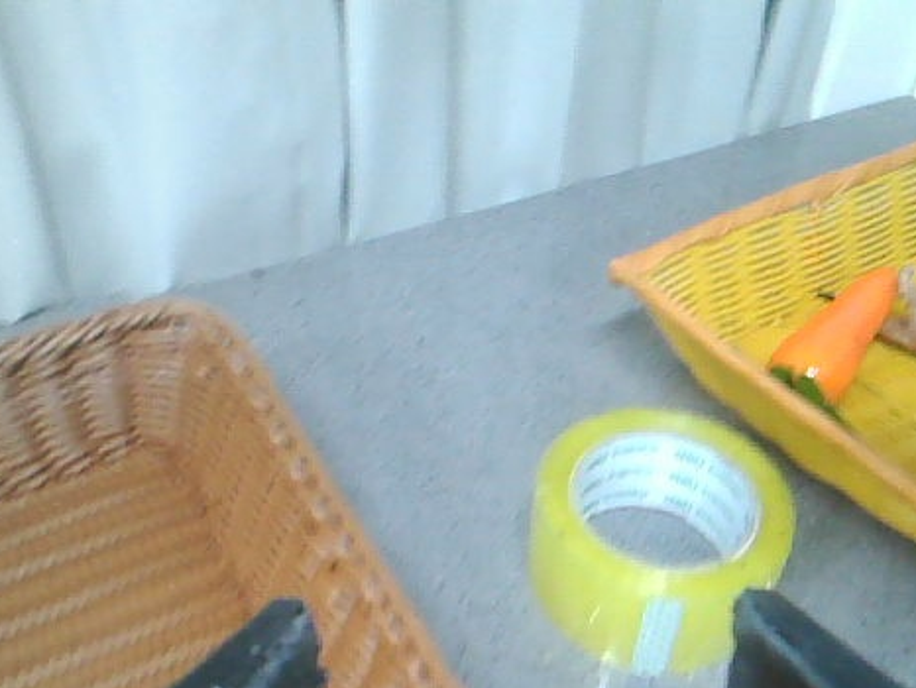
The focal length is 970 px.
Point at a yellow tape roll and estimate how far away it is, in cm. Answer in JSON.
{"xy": [649, 618], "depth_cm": 38.2}
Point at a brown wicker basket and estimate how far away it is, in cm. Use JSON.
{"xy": [113, 490], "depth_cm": 43.0}
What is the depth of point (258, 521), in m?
0.389
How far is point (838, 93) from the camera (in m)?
0.794
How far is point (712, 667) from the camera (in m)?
0.410
